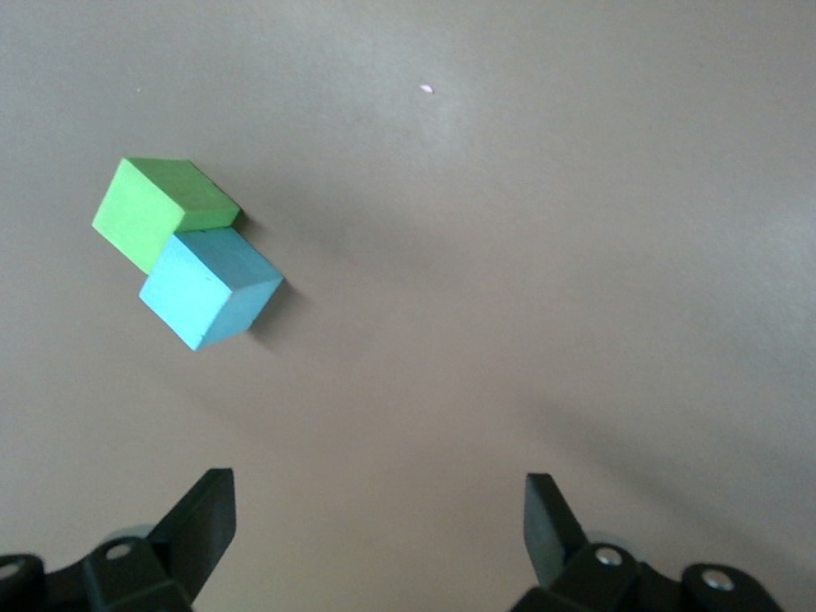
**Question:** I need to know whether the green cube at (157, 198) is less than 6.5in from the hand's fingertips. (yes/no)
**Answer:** no

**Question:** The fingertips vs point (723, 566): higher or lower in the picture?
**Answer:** higher

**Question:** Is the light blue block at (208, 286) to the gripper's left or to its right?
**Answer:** left

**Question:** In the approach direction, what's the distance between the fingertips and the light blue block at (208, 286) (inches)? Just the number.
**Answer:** 6.8

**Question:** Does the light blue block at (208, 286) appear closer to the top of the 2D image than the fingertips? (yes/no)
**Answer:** yes

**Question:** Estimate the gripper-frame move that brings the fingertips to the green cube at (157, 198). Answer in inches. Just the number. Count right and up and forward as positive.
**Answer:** [-6.3, 4.9, 6.9]

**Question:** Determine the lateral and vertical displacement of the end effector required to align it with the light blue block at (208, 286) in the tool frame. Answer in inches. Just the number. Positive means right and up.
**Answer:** [-5.0, 2.5]

